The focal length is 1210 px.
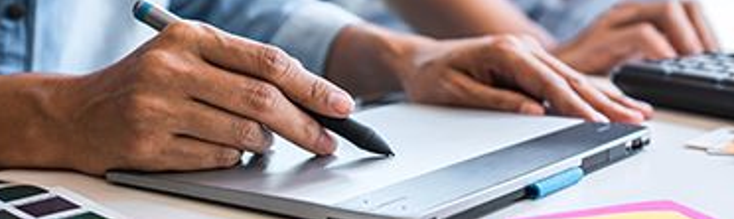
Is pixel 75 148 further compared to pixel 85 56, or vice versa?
pixel 85 56

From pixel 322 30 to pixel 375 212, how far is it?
51cm

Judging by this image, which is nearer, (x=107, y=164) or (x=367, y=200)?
(x=367, y=200)

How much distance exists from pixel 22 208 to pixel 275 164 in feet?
0.40

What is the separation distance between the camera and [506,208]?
54 centimetres

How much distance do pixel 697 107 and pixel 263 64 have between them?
325mm

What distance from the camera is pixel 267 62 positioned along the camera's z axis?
593 millimetres

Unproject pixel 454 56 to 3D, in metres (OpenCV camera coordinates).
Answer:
(0.06, -0.04, 0.80)

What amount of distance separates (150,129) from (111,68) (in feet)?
0.16

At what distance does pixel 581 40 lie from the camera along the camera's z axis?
1.01 meters

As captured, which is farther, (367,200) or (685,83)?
(685,83)

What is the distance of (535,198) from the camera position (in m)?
0.55

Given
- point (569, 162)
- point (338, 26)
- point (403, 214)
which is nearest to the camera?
point (403, 214)

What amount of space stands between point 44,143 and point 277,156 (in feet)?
0.39

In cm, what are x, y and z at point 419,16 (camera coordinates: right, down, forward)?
(5, -9, 120)

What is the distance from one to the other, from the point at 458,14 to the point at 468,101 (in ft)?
1.30

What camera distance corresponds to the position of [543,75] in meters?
0.74

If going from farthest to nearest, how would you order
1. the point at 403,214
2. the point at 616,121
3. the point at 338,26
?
the point at 338,26, the point at 616,121, the point at 403,214

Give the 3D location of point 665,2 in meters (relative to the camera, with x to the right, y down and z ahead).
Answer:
(0.24, -0.09, 0.97)

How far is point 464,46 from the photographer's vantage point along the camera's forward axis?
795mm

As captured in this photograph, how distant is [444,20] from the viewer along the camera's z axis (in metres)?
1.17

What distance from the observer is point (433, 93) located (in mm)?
790

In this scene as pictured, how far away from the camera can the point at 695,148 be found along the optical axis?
675mm
